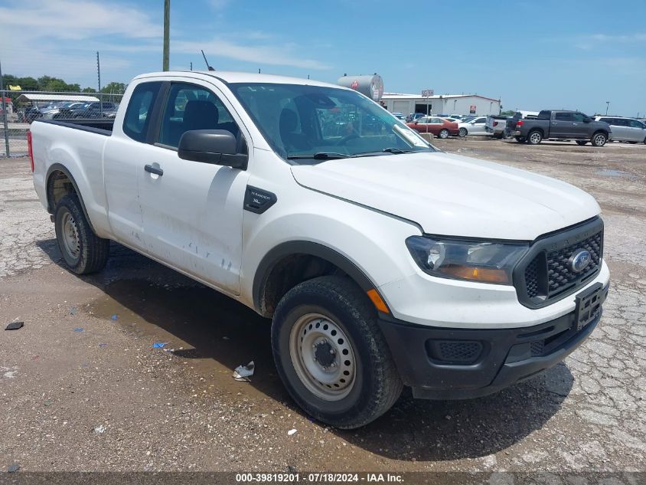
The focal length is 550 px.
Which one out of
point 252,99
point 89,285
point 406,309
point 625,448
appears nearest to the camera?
point 406,309

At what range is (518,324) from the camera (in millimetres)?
2534

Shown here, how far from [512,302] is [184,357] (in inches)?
93.5

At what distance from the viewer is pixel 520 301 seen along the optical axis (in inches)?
100

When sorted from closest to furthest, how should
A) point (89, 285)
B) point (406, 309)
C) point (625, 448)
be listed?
point (406, 309), point (625, 448), point (89, 285)

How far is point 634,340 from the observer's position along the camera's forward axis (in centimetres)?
429

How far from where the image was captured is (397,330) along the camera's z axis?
2576 mm

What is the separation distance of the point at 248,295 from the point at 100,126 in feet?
14.0

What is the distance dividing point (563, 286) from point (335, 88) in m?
2.47

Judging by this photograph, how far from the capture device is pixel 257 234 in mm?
3201

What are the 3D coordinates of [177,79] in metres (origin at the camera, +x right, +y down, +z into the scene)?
(-1.12, -1.25, 4.20)

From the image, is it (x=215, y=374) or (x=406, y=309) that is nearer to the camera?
(x=406, y=309)

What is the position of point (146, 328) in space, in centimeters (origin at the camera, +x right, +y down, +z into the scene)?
(-141, 68, 437)

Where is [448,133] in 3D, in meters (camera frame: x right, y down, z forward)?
(8.23, -7.15, 35.96)

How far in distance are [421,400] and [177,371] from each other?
5.32 ft

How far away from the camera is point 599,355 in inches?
160

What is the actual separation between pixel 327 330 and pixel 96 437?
138cm

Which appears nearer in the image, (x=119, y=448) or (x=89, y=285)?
(x=119, y=448)

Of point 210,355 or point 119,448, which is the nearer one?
point 119,448

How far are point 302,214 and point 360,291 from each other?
526mm

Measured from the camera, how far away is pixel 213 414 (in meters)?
3.19

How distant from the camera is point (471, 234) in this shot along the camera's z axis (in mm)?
2527

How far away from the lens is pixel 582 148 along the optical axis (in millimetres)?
27381
